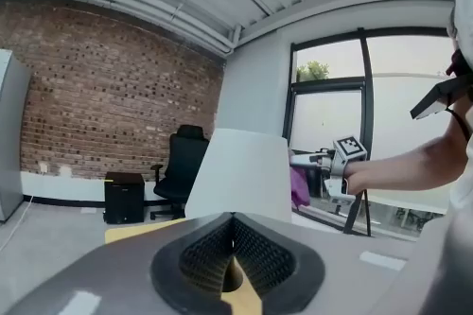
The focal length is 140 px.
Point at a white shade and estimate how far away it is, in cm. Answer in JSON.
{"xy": [244, 172], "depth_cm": 20.5}
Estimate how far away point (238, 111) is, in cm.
203.9
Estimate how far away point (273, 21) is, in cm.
153.3
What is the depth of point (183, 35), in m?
1.810
